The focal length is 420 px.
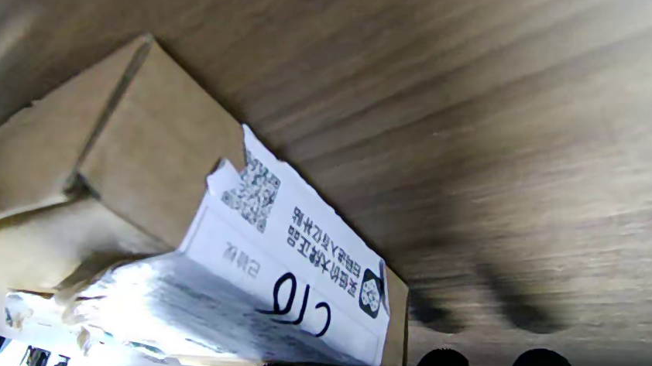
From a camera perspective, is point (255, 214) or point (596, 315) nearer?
point (255, 214)

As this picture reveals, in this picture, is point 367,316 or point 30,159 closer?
point 30,159

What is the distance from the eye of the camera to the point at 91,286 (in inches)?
2.91

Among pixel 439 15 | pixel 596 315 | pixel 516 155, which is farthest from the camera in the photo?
pixel 596 315

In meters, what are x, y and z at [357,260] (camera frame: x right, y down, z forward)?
(0.007, 0.018, 0.101)

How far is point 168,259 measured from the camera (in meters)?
0.062

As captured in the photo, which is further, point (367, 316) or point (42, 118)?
point (367, 316)

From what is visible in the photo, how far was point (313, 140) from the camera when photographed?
88 millimetres

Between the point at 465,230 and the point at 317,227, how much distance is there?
0.040 m

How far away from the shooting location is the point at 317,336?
83 millimetres

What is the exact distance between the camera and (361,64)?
0.229 ft

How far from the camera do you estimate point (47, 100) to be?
7.9 centimetres

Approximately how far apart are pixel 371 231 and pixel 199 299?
53mm

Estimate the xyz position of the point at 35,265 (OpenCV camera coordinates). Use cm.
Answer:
(-5.4, 1.5, 7.6)

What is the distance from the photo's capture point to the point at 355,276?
98 millimetres

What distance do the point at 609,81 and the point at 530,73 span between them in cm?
1.1

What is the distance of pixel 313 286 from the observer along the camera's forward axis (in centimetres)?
8.4

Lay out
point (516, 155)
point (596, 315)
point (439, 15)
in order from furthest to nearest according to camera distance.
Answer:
point (596, 315), point (516, 155), point (439, 15)

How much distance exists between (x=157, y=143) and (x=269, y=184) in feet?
0.079

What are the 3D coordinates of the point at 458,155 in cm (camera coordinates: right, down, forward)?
(2.6, -0.5, 8.4)

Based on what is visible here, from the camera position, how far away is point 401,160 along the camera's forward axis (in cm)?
8.9
